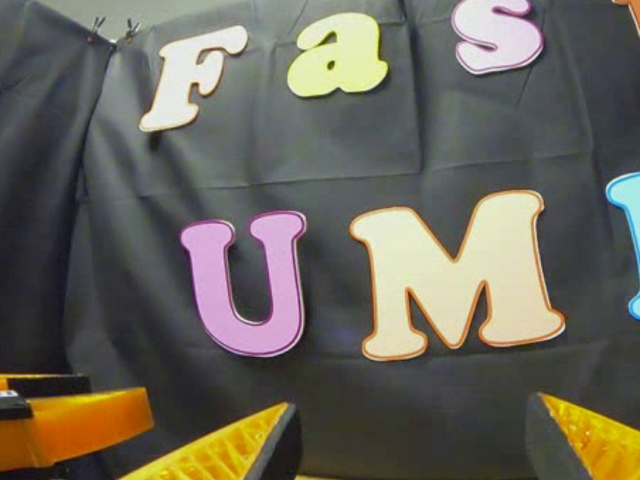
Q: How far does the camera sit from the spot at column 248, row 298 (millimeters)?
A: about 881 millimeters
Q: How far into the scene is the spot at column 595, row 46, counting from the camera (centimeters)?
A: about 73.0 centimeters
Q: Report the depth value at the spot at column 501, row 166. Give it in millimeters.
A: about 762 millimeters
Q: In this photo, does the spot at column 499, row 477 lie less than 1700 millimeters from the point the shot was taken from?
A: yes
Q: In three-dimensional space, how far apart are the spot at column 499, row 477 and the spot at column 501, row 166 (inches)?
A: about 26.5 inches
